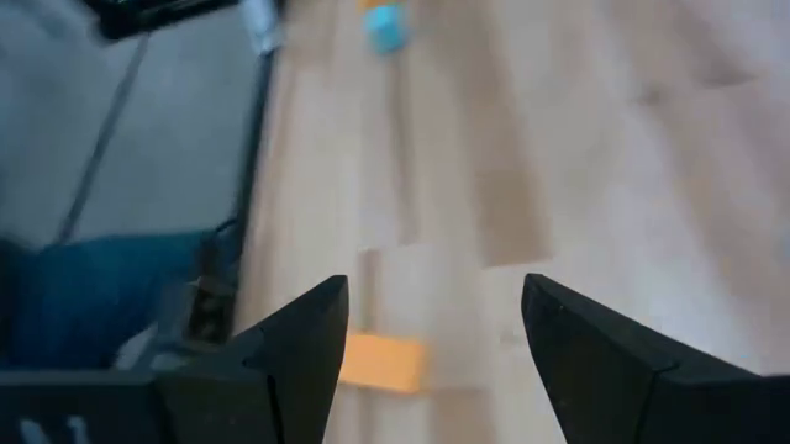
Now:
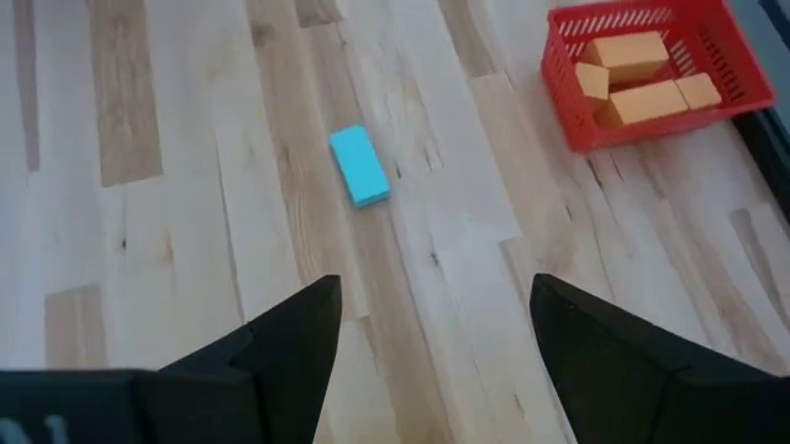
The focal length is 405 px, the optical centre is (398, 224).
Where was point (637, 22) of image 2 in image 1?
out of view
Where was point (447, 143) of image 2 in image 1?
out of view
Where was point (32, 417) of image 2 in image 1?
on the gripper
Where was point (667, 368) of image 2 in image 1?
on the gripper
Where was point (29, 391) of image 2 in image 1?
on the gripper
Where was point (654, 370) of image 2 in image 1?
on the gripper
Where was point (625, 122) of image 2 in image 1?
out of view
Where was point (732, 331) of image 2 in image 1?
out of view
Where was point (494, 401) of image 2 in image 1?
out of view
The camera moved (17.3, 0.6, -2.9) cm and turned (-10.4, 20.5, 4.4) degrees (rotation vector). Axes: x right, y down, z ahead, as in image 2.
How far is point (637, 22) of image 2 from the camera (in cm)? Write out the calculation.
Same point in image 1: out of view, so can't triangulate
Estimated depth ≈ 34.4 cm
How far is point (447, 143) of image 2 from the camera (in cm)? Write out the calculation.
Same point in image 1: out of view, so can't triangulate
Estimated depth ≈ 33.9 cm
